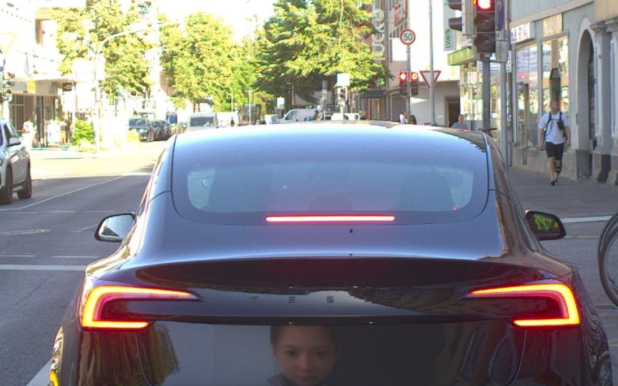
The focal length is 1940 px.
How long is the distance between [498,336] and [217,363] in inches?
32.3

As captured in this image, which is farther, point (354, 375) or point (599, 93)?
point (599, 93)

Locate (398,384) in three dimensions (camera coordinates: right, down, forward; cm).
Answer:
(27, 56, 576)

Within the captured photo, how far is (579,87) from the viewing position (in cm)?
4531

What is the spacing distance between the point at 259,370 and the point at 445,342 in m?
0.56

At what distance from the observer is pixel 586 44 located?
43.7 m

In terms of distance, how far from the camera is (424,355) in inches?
222

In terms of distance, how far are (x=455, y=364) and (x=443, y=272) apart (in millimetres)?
276

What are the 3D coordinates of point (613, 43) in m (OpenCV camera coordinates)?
(6.17, -3.02, 39.11)

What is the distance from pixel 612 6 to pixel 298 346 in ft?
117

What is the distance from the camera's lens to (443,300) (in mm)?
5772

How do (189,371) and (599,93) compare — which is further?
(599,93)

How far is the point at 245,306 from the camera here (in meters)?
5.66

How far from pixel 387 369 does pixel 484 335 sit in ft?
1.05

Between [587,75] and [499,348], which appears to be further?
[587,75]

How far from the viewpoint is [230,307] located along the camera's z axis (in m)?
5.74

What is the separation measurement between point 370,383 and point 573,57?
41.4 m

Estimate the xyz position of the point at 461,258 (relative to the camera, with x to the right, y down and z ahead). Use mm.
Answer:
(457, 196, 5833)

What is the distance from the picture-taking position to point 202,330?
577 cm

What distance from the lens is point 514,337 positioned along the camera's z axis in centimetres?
574

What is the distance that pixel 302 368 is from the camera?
228 inches
